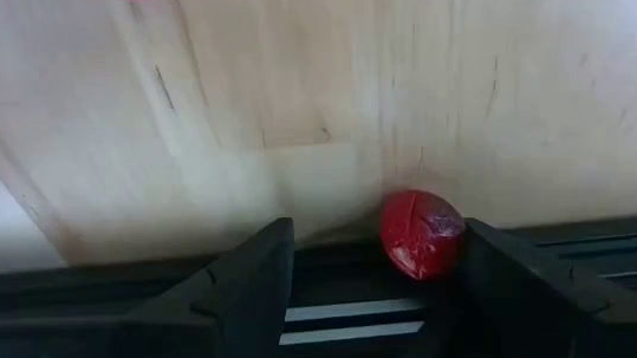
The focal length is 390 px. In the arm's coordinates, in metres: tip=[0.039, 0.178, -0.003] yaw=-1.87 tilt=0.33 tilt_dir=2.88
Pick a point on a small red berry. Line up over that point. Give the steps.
Small red berry: pixel (422, 233)
Going straight down, the gripper lands at: (386, 233)
Gap right in the picture ≈ 0.007 m
Gap up in the picture ≈ 0.010 m
Picture right, in the arm's axes = (cos(yaw), sin(yaw)) = (cos(-1.87), sin(-1.87)) = (-0.295, -0.956)
Picture up, in the arm's axes = (-sin(yaw), cos(yaw)) = (0.956, -0.295)
Move = gap right × picture right + gap up × picture up = 0.007 × (-0.295, -0.956) + 0.010 × (0.956, -0.295) = (0.007, -0.010) m
Target = tip + move = (0.039, 0.178) + (0.007, -0.010) = (0.046, 0.168) m
Length of the move = √(0.007² + (-0.010)²) = 0.012 m
Lined up already (within 0.02 m)? 0.012 < 0.02, so yes
